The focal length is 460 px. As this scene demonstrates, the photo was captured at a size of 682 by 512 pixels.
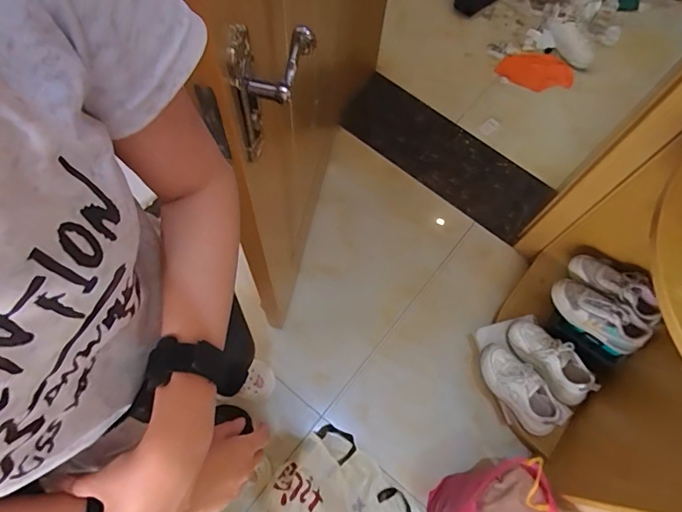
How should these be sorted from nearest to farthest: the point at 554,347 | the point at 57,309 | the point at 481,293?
the point at 57,309 → the point at 554,347 → the point at 481,293

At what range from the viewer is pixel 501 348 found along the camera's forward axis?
1179 millimetres

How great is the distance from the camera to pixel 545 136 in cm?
152.2

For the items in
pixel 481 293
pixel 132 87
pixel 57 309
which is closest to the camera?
pixel 57 309

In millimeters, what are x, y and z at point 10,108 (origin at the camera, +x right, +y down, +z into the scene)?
(-135, -61, 190)

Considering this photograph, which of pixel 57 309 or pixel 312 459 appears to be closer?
pixel 57 309

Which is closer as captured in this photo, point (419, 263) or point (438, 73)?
point (419, 263)

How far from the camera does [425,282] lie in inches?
56.49

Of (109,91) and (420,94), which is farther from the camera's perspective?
(420,94)

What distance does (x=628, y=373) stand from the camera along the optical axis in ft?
3.757

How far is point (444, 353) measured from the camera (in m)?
1.357

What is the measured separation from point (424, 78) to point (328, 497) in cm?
134.2

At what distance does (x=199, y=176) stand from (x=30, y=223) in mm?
165

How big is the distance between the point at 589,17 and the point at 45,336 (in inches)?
77.90

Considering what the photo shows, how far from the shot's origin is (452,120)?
160.7cm

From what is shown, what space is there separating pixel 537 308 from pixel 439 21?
1094 millimetres

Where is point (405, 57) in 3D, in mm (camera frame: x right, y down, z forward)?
(231, -704, 1644)

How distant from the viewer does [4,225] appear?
0.638 feet

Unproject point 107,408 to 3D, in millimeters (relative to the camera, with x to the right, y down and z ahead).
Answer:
(-168, 109, 333)

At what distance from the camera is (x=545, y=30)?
5.307 ft

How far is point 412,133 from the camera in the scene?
1.548 metres

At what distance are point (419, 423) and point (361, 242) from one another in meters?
0.550

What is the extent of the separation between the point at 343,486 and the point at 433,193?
895 millimetres
